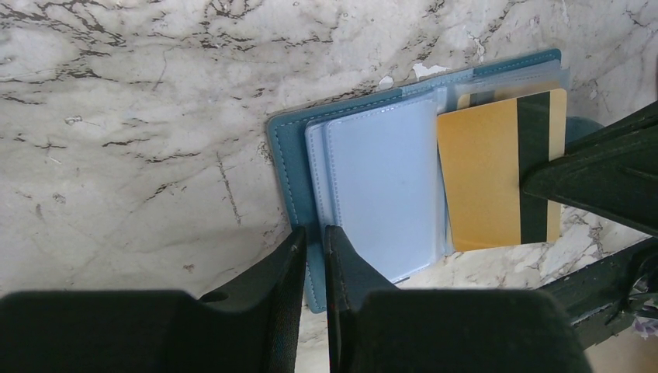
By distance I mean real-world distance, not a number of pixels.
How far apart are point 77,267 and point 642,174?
22.6 centimetres

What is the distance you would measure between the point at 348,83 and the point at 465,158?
6.8cm

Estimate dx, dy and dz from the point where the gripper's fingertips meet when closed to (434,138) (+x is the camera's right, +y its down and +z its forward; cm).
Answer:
(5.5, -4.3, 0.8)

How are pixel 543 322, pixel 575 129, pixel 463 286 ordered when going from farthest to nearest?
pixel 463 286 → pixel 575 129 → pixel 543 322

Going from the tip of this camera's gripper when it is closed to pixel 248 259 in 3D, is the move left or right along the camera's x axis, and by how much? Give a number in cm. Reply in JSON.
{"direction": "left", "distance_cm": 3.0}

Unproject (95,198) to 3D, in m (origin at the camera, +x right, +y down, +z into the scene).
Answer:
(-0.081, 0.003, 0.114)

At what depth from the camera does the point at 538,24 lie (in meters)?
0.165

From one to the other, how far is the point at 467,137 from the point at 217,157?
111mm

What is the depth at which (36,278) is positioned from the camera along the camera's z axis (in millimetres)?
116

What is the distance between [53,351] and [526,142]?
0.172 m

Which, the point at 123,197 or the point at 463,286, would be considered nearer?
the point at 123,197

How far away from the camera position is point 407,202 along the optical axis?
163mm

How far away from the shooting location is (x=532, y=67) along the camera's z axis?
0.547 ft

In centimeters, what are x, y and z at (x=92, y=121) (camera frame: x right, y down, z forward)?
(-7.6, -2.2, 10.6)

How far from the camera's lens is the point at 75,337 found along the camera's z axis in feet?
0.100

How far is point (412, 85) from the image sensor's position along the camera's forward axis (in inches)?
5.77

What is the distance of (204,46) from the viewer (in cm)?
11.0

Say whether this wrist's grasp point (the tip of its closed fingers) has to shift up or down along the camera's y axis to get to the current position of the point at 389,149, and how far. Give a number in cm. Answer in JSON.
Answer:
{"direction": "up", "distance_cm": 3.7}

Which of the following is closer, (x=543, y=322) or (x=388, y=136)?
(x=543, y=322)

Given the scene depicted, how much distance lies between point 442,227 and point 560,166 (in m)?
0.061

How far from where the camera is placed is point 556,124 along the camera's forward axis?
147 millimetres

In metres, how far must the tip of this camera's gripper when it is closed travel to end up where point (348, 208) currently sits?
0.018

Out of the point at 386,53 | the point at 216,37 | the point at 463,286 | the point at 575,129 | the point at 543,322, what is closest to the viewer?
the point at 543,322

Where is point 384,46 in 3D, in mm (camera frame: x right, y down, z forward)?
(21, -59, 136)

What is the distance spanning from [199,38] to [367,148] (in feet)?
0.247

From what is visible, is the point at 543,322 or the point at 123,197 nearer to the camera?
the point at 543,322

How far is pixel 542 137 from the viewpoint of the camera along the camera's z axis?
15.1 centimetres
